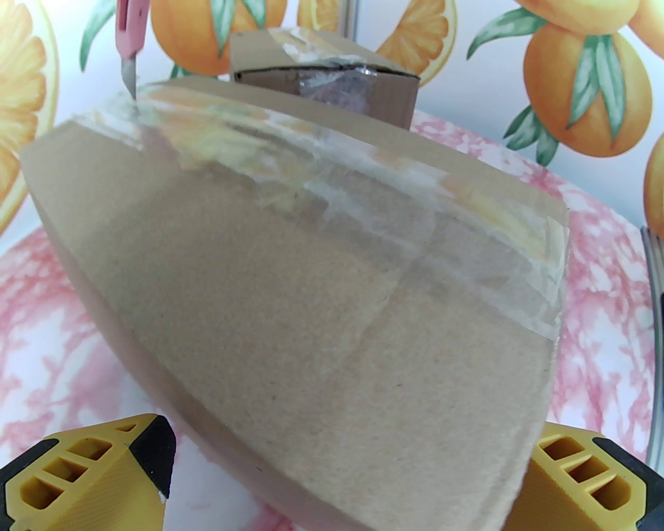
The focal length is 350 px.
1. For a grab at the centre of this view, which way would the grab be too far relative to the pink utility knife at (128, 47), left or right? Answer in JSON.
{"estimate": "right"}
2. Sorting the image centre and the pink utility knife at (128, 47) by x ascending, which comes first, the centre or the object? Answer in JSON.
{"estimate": "the object"}
